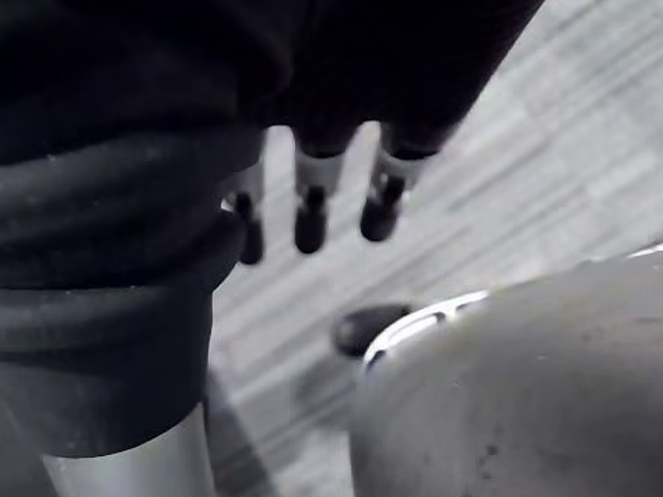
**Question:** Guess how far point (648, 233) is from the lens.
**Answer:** Somewhere near 54.4 cm.

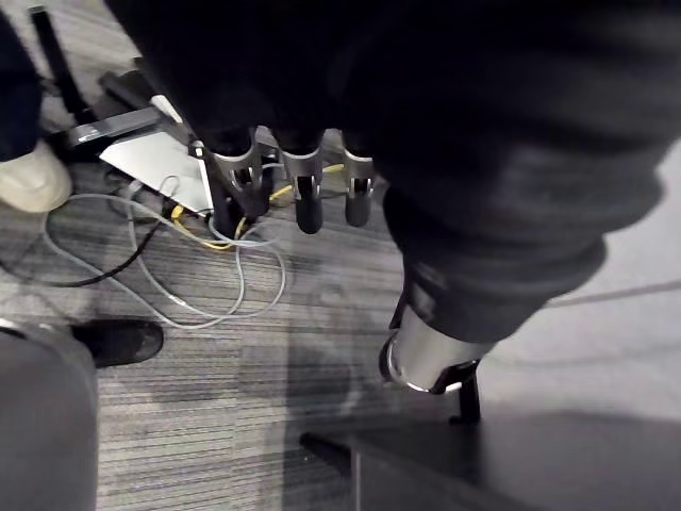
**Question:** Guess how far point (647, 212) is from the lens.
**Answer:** Somewhere near 6.4 cm.

